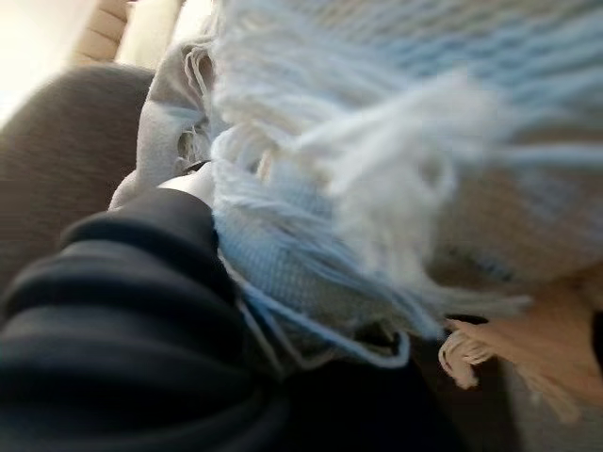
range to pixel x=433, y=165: 47 mm
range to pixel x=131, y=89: 350 mm
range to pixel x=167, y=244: 57 mm
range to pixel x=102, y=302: 49 mm
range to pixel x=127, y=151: 395 mm
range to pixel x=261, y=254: 63 mm
